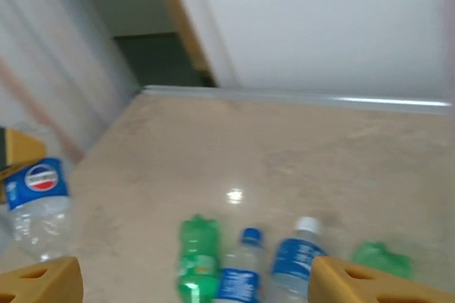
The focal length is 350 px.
[request] If I wanted my jaws lined up with the green bottle located at (198,270), how far would I slide sideways? Report lengths in inches.
[reply] Right: 0.1 inches.
[request] What's the along-axis gap between the gripper tips and the green bottle located at (198,270)? Report lengths in inches.
[reply] 10.5 inches.
